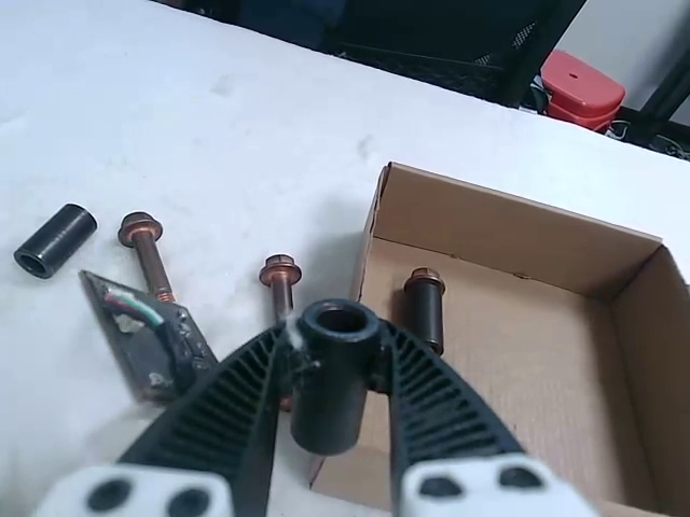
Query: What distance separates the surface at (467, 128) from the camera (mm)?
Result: Looks like 495 millimetres.
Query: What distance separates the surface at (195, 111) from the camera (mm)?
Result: Looks like 401 millimetres.
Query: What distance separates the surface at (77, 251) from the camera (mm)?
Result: Looks like 280 millimetres.
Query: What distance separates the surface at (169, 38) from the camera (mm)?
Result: Looks like 469 millimetres.
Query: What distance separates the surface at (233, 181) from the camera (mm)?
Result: Looks like 354 millimetres.
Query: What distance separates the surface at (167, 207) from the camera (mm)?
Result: Looks like 322 millimetres.
